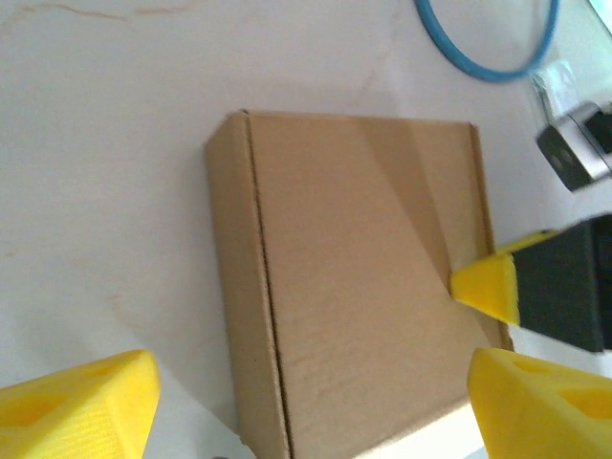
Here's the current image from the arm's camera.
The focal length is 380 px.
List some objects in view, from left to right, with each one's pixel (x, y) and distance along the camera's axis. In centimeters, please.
- brown cardboard box: [339, 240]; 17.0 cm
- blue cable: [426, 14]; 27.9 cm

